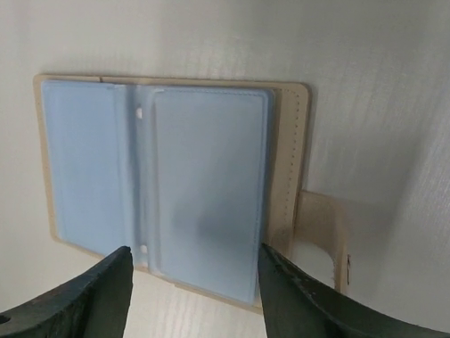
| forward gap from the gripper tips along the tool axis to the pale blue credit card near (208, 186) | 0.031 meters. |
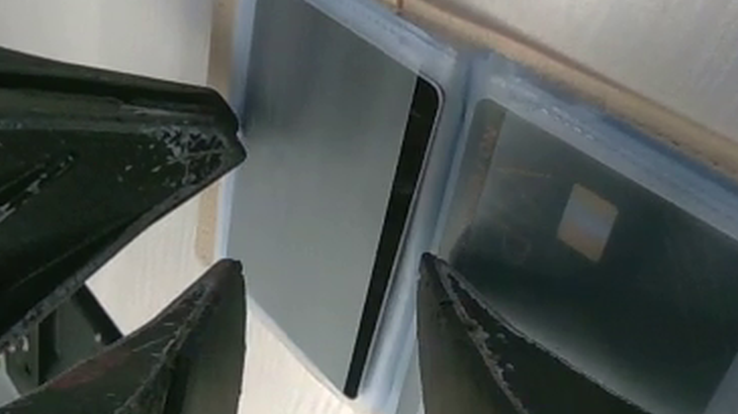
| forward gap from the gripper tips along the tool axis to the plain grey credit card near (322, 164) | 0.033 meters. |
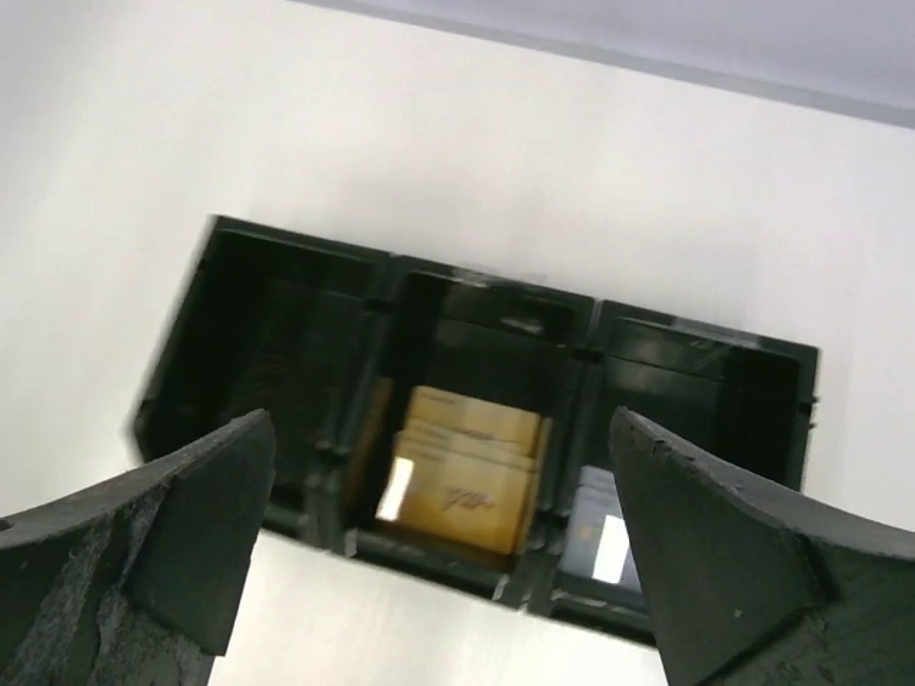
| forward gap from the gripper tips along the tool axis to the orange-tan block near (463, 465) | 0.098 meters. |
